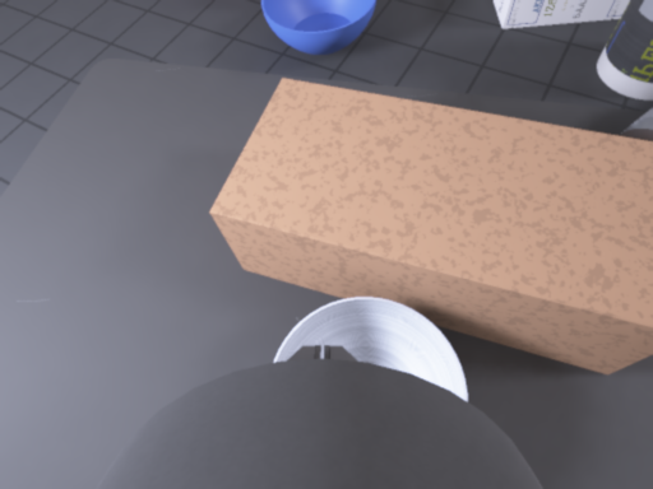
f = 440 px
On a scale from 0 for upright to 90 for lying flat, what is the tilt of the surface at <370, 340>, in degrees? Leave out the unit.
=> 47
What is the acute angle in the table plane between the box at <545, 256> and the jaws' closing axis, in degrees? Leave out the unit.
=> 19
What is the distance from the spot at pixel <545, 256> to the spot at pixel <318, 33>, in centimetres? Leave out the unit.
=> 24.1
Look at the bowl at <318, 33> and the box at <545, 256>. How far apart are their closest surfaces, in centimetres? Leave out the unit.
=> 8.3
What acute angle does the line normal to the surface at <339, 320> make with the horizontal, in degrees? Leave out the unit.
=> 24
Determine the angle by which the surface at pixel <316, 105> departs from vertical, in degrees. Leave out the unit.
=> 90
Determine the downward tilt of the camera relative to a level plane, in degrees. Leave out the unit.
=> 61
